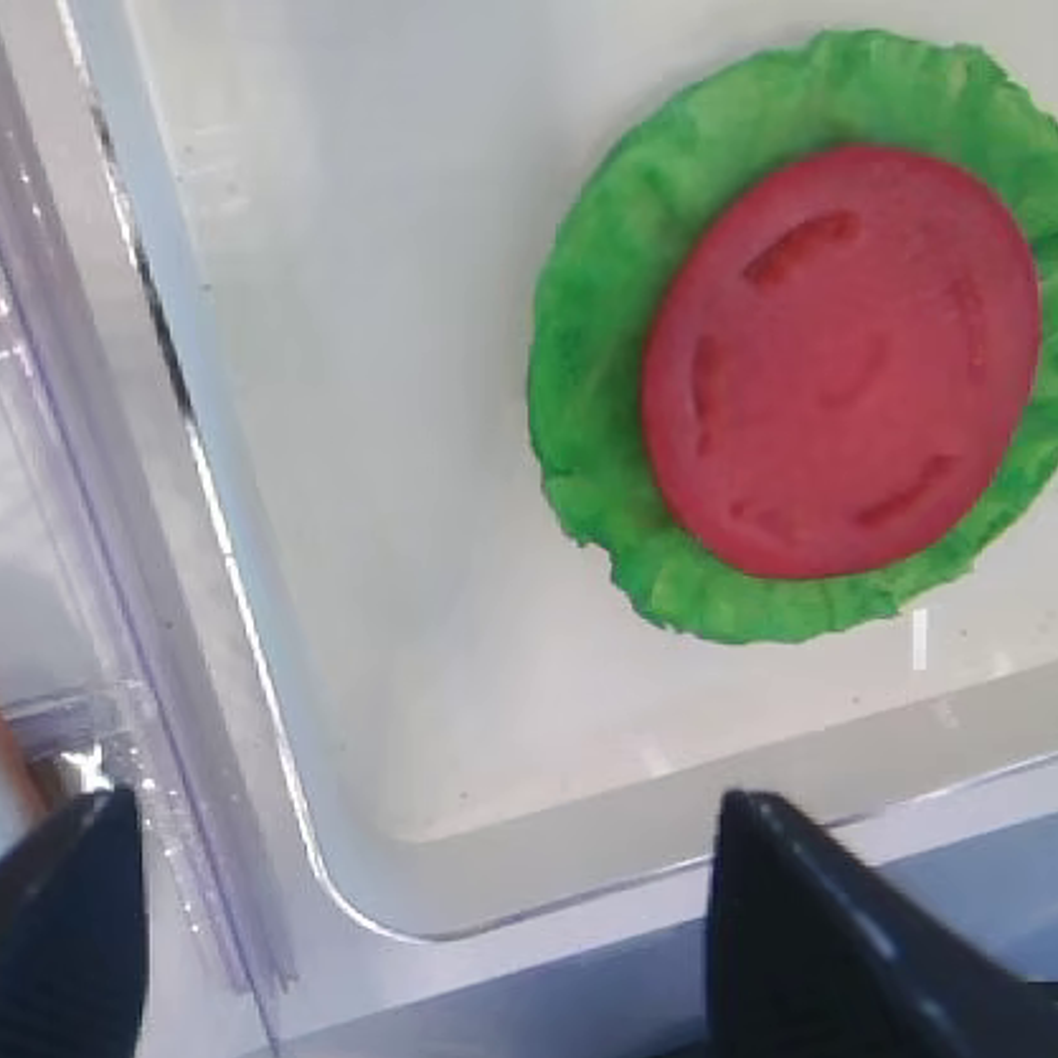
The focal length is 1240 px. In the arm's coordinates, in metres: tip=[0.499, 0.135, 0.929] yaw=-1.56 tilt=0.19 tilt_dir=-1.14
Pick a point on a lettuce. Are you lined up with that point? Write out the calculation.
Lettuce: at (600, 331)
Spot straight below the gripper: (299, 481)
Error right in the picture ≈ 0.056 m
Error up in the picture ≈ 0.032 m
Picture right, in the arm's axes = (cos(yaw), sin(yaw)) = (cos(-1.56), sin(-1.56)) = (0.011, -1.000)
Picture up, in the arm's axes = (-sin(yaw), cos(yaw)) = (1.000, 0.011)
Move = error right × picture right + error up × picture up = 0.056 × (0.011, -1.000) + 0.032 × (1.000, 0.011) = (0.033, -0.056) m
Target = tip + move = (0.499, 0.135) + (0.033, -0.056) = (0.532, 0.079) m
Distance to move = √(0.033² + (-0.056)²) = 0.065 m
Lined up (within 0.02 m)? 0.065 ≥ 0.02, so no
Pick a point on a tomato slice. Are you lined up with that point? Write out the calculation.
Tomato slice: at (841, 353)
Spot straight below the gripper: (299, 481)
Error right in the picture ≈ 0.102 m
Error up in the picture ≈ 0.028 m
Picture right, in the arm's axes = (cos(yaw), sin(yaw)) = (cos(-1.56), sin(-1.56)) = (0.011, -1.000)
Picture up, in the arm's axes = (-sin(yaw), cos(yaw)) = (1.000, 0.011)
Move = error right × picture right + error up × picture up = 0.102 × (0.011, -1.000) + 0.028 × (1.000, 0.011) = (0.029, -0.102) m
Target = tip + move = (0.499, 0.135) + (0.029, -0.102) = (0.528, 0.033) m
Distance to move = √(0.029² + (-0.102)²) = 0.106 m
Lined up (within 0.02 m)? 0.106 ≥ 0.02, so no
